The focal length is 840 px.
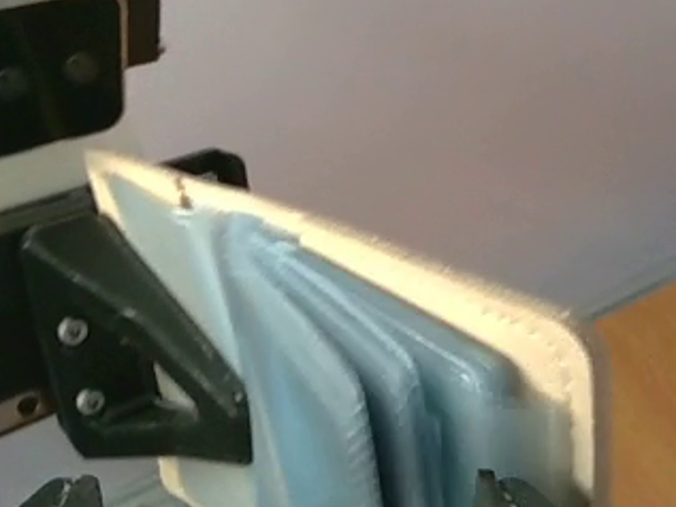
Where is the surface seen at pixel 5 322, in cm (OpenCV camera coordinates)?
(-8.9, 1.9, 21.9)

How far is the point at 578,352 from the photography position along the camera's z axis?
0.317 feet

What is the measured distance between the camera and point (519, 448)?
10.0cm

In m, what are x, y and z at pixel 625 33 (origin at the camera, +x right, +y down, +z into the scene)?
(0.232, -0.179, 0.688)

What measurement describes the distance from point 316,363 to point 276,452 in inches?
1.39

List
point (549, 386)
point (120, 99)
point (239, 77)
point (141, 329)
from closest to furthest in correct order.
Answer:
point (549, 386), point (141, 329), point (120, 99), point (239, 77)

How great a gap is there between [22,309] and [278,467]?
10.1 cm

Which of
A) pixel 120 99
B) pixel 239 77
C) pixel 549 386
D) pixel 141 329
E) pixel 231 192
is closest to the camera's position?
pixel 549 386

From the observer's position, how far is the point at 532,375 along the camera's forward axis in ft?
0.33

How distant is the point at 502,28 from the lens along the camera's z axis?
0.67 meters

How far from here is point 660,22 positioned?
0.69 meters

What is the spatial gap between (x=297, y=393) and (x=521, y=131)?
0.62 meters

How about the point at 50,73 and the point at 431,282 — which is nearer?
the point at 431,282

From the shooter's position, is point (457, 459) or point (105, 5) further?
point (105, 5)

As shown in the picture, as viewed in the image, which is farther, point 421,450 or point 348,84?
point 348,84

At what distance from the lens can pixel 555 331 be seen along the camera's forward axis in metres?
0.10

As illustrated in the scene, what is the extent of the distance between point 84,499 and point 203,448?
0.345 feet

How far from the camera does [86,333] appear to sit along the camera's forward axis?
21.0 centimetres

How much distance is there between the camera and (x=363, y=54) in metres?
0.66

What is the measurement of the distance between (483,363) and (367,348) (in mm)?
19

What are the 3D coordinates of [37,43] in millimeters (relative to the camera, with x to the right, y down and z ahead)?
(-72, -51, 196)

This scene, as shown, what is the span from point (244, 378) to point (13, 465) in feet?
2.43

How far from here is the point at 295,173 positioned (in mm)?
701
